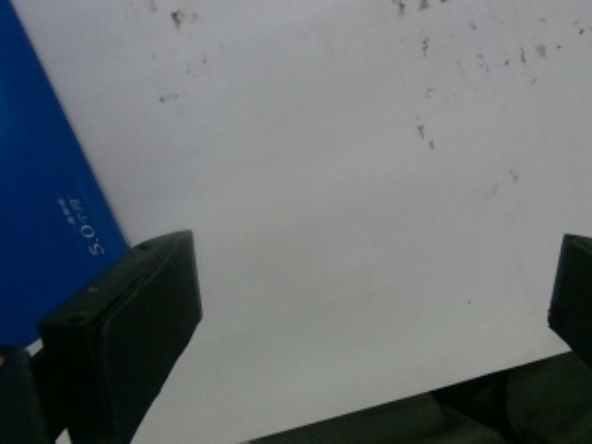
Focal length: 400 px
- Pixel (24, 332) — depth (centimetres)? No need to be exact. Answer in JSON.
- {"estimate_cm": 16}
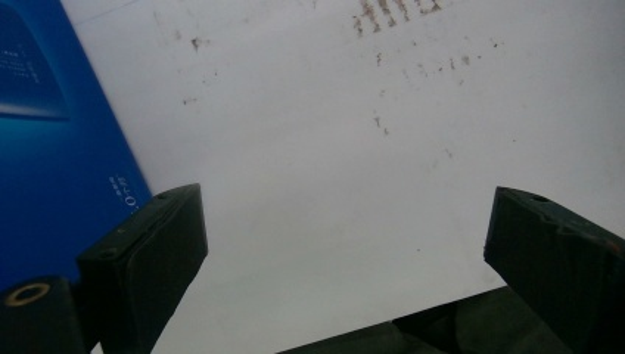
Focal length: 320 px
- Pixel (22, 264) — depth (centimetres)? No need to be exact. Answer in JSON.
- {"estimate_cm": 14}
